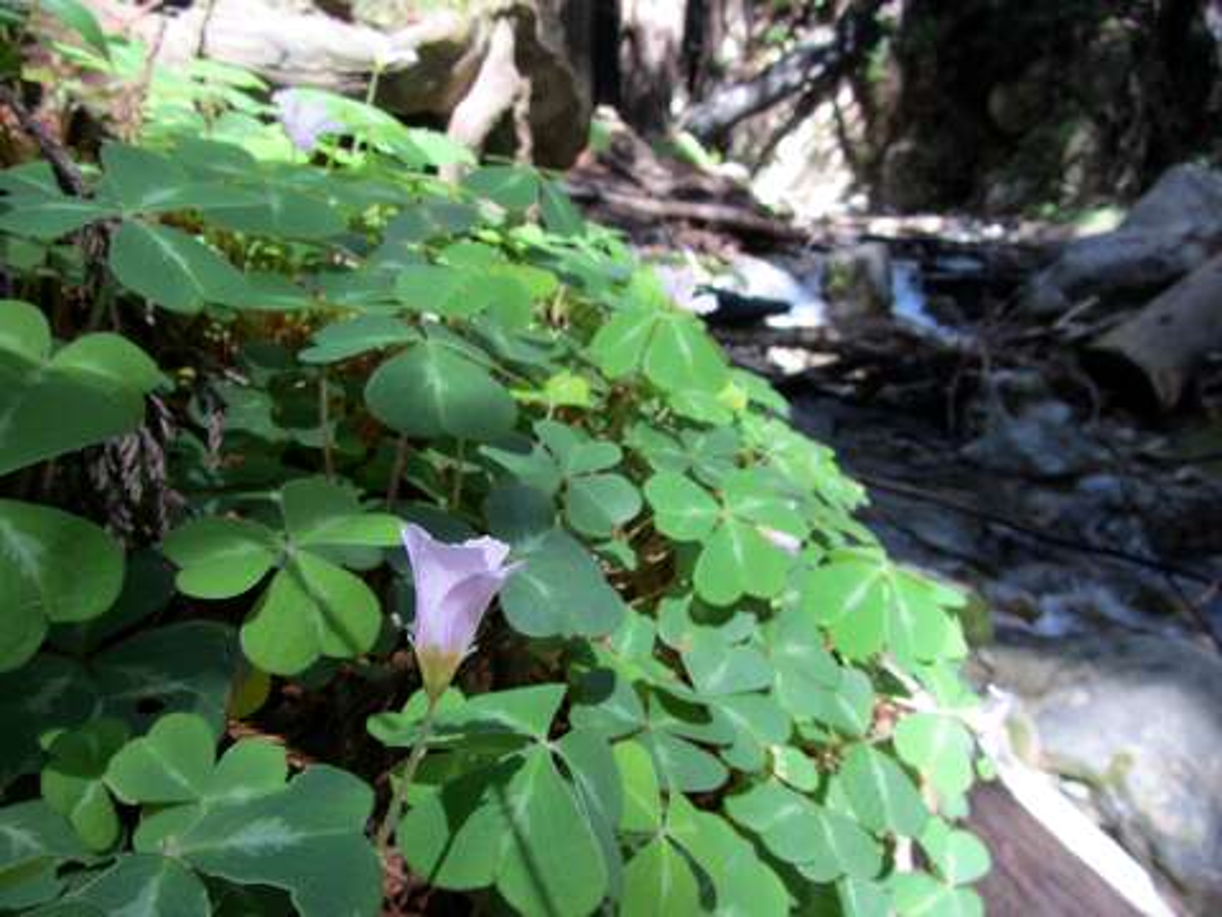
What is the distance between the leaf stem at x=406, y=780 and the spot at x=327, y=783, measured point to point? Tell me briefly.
0.013 m or so.

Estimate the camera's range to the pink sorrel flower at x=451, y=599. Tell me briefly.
Estimated at 0.222 m.

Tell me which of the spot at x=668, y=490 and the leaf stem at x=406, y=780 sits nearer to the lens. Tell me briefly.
the leaf stem at x=406, y=780

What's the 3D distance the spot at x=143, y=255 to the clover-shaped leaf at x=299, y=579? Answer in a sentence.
It's about 0.070 m.

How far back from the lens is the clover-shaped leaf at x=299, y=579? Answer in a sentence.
The clover-shaped leaf at x=299, y=579 sits about 0.236 m away.

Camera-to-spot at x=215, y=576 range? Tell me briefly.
Close to 0.233 m.

